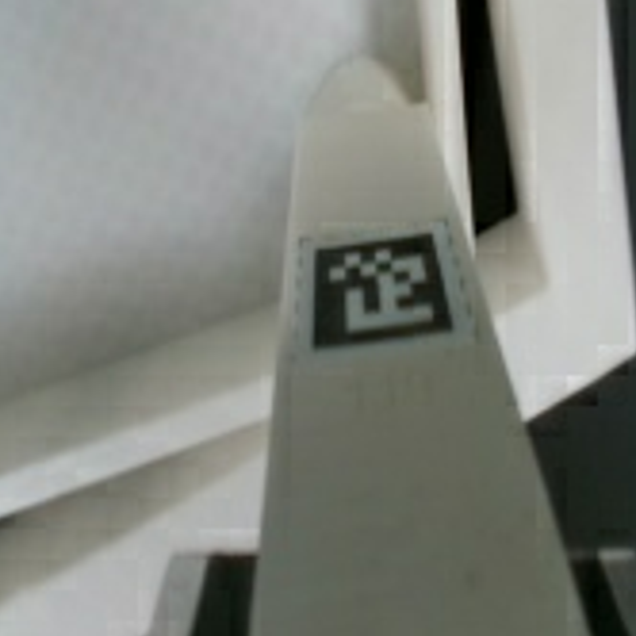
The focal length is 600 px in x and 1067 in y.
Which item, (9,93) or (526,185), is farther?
(9,93)

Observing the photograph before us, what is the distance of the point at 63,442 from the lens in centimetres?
17.2

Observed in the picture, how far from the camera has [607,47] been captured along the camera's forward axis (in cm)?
13.2

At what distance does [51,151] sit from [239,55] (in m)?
0.054

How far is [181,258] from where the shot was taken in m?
0.178

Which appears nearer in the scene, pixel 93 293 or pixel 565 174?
pixel 565 174

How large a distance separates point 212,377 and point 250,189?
31 millimetres

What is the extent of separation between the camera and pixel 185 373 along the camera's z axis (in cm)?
17.5

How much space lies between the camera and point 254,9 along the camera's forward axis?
0.524ft

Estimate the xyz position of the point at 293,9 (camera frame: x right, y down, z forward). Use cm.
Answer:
(-0.7, -4.6, 15.9)

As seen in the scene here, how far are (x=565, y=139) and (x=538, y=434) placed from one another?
72 millimetres

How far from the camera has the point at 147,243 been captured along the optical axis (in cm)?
17.7

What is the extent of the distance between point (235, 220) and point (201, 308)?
0.063 feet

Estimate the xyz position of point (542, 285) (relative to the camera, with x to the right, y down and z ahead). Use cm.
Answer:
(5.6, -0.5, 14.9)

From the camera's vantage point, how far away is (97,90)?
0.167 m

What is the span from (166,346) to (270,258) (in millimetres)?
35

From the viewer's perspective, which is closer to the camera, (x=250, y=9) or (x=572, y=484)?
(x=250, y=9)

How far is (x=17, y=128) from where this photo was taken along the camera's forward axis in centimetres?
17.0

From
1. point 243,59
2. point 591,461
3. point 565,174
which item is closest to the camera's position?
point 565,174

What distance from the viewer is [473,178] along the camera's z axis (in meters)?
0.170

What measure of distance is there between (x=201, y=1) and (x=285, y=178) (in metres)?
0.034

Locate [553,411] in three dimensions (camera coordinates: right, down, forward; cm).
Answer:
(7.6, 1.7, 19.1)

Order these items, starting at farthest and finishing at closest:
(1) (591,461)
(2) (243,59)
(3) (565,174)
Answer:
(1) (591,461) > (2) (243,59) > (3) (565,174)
